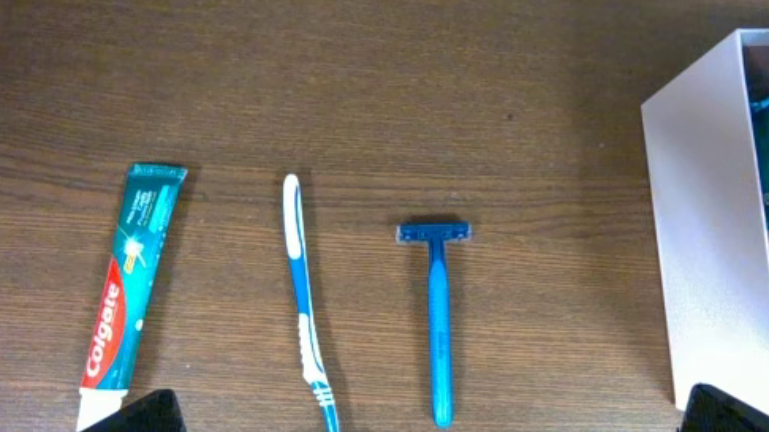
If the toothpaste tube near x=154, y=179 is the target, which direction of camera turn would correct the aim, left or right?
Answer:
left
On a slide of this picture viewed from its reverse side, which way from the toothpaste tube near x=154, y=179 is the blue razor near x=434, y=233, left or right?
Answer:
left
